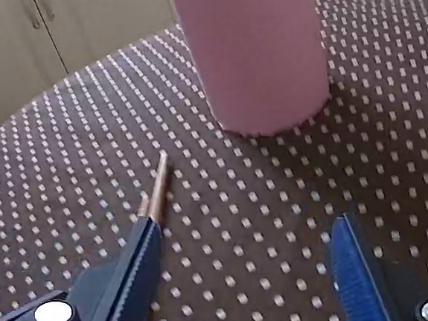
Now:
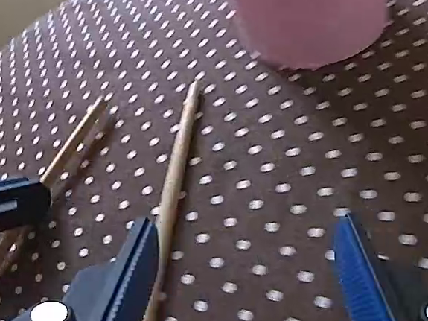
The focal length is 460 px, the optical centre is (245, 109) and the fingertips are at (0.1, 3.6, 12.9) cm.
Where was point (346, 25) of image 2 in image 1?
[296, 99]
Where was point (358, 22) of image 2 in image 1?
[306, 97]
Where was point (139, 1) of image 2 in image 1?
[125, 84]
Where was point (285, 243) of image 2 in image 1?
[261, 276]
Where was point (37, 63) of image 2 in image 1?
[39, 135]
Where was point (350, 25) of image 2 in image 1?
[300, 99]
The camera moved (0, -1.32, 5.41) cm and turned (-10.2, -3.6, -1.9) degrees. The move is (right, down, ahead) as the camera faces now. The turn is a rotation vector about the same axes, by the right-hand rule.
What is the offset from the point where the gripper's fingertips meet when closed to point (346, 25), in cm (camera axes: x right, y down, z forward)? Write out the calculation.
In image 1: (296, 99)
Lens distortion: too large to triangulate
Depth ~ 20.0 cm
Right of the camera ~ 4.5 cm
Down from the camera ~ -3.8 cm
From the fingertips = (right, down, depth) - fingertips = (4.5, -3.8, 20.0) - (0.1, 3.6, 12.9) = (4.4, -7.4, 7.1) cm
Between the fingers? no
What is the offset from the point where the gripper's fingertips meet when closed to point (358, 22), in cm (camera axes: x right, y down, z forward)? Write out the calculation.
In image 1: (306, 97)
Lens distortion: too large to triangulate
Depth ~ 20.2 cm
Right of the camera ~ 5.1 cm
Down from the camera ~ -4.0 cm
From the fingertips = (right, down, depth) - fingertips = (5.1, -4.0, 20.2) - (0.1, 3.6, 12.9) = (5.0, -7.6, 7.3) cm
Between the fingers? no
